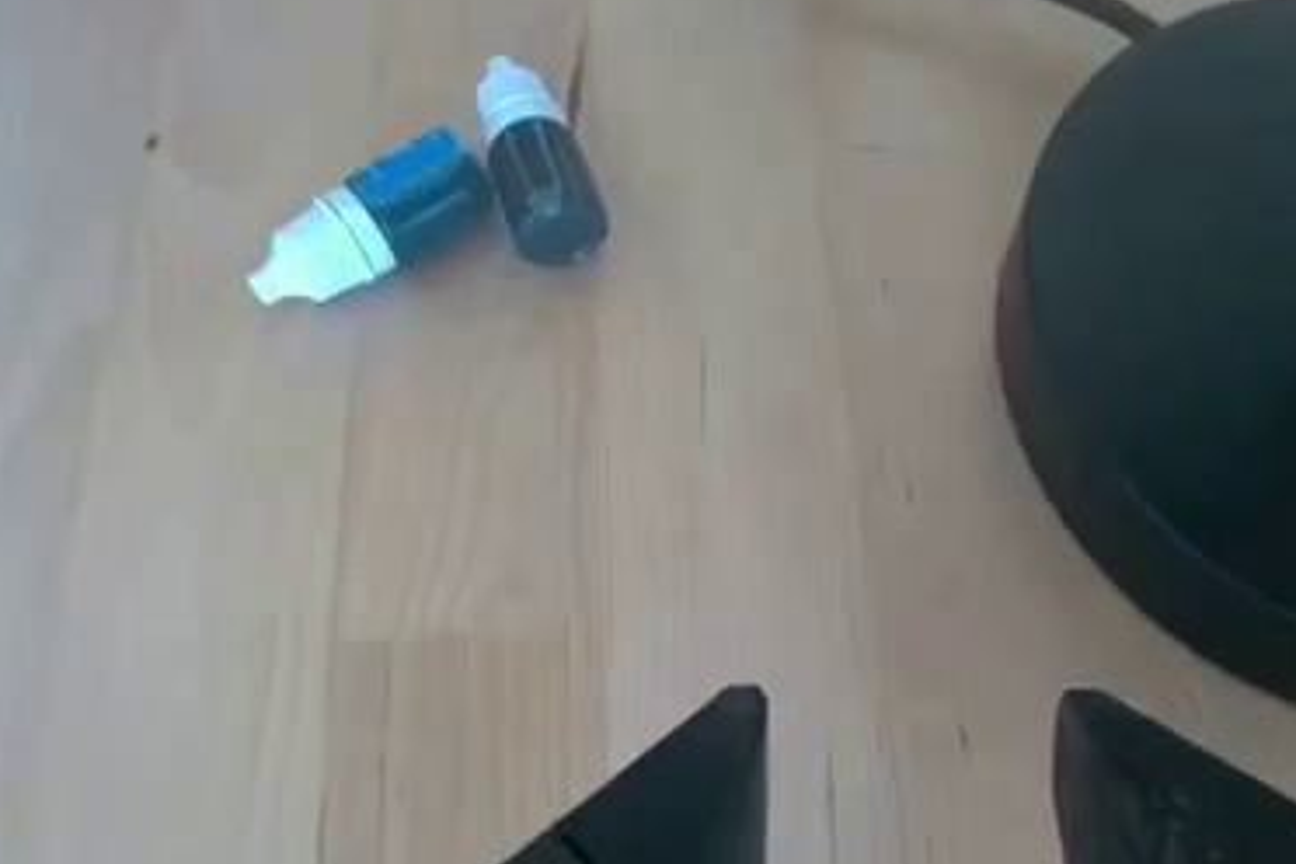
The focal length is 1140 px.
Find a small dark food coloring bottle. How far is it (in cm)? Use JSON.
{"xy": [538, 165], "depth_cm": 21.6}
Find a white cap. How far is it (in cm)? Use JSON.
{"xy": [329, 259], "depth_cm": 21.1}
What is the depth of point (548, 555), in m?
0.202
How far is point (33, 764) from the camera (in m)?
0.182
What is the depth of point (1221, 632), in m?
0.193
